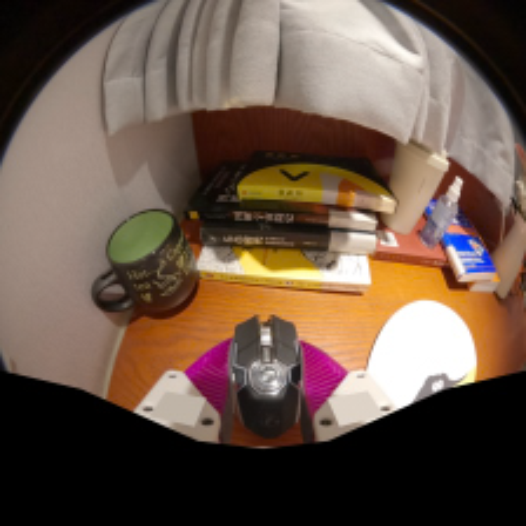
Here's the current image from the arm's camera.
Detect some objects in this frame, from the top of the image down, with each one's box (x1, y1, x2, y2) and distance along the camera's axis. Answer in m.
- beige cup: [380, 143, 449, 235]; 0.197 m
- book: [237, 150, 397, 214]; 0.259 m
- book: [186, 162, 378, 230]; 0.257 m
- black mug: [92, 209, 197, 315]; 0.158 m
- book: [371, 218, 449, 268]; 0.263 m
- book: [200, 221, 376, 254]; 0.248 m
- book: [197, 247, 371, 294]; 0.240 m

